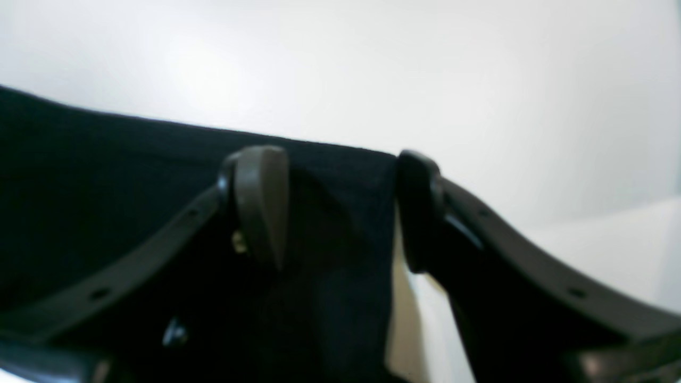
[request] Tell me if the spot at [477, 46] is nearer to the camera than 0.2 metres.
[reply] yes
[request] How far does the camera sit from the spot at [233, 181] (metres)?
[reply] ~0.081 metres
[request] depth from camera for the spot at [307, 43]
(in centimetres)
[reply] ~12.2 centimetres
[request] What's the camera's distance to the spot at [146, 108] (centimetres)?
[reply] ~12.1 centimetres
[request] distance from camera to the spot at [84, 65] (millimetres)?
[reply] ~124 millimetres
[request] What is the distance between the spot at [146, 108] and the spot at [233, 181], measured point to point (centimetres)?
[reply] ~7.2 centimetres
